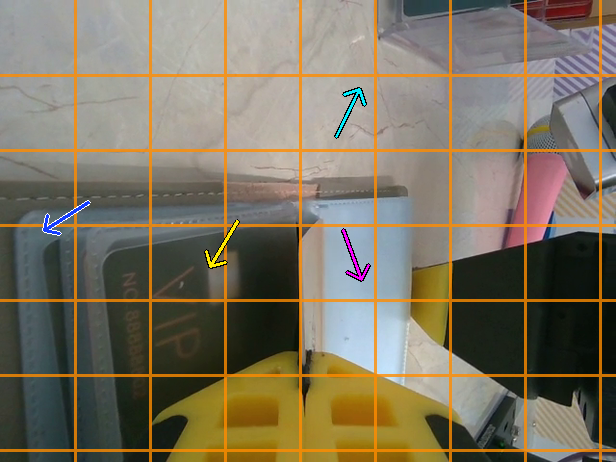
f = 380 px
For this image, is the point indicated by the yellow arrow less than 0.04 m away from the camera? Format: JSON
{"estimate": false}
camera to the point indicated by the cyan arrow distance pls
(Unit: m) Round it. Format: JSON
{"estimate_m": 0.15}
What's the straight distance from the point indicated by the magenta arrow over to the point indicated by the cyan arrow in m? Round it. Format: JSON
{"estimate_m": 0.08}
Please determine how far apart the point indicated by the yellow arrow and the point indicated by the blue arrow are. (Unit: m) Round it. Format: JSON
{"estimate_m": 0.04}
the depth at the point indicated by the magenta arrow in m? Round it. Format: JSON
{"estimate_m": 0.15}
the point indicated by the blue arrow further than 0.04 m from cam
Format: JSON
{"estimate": true}
